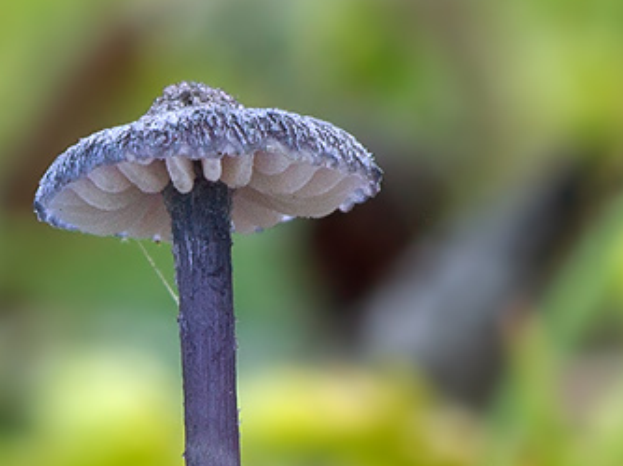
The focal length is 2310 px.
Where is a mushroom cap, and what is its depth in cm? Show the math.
Pixel: (221, 151)
Endpoints: (41, 181), (370, 155)
Span in pixels = √((370 − 41)² + (181 − 155)²) = 330 px
Actual span ≈ 1.3 cm
Depth = focal length × actual span / span in pixels = 2310 × 1.3 / 330 = 9.1 cm
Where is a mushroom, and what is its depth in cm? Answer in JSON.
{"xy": [198, 211], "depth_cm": 9.2}
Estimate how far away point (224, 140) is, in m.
0.09
